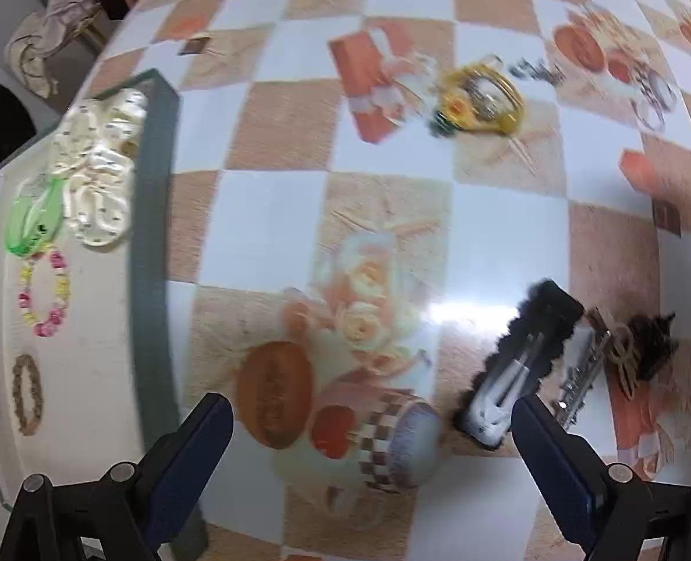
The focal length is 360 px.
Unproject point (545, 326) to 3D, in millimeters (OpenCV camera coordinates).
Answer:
(91, 21, 145)

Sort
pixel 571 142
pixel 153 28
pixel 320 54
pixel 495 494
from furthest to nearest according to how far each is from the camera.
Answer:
pixel 153 28, pixel 320 54, pixel 571 142, pixel 495 494

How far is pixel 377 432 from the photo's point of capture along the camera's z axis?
0.155 metres

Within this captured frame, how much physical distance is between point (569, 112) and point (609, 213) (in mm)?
68

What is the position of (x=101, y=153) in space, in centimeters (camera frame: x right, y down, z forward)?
(-14.5, -7.5, 16.7)

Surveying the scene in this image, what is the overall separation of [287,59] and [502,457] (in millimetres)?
263

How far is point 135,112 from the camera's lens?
171 millimetres

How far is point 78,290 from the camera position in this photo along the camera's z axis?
18.8cm

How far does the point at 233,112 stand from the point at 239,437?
18.9 centimetres

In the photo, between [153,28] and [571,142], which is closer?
[571,142]

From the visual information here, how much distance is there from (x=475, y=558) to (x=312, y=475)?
9.6cm

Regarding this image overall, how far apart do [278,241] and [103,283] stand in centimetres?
11.7

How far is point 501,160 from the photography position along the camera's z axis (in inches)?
6.69

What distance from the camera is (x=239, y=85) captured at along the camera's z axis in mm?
205

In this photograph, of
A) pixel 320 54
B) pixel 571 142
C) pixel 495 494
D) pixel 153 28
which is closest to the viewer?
pixel 495 494

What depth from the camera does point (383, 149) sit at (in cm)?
18.1

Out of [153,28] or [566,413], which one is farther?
[153,28]

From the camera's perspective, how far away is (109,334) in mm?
179

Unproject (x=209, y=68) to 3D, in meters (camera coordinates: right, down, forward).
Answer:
(-0.100, -0.152, 0.213)

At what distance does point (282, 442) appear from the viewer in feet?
0.527

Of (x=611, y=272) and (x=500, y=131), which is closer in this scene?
(x=611, y=272)

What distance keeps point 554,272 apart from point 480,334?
0.050 metres

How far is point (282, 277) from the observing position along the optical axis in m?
0.176
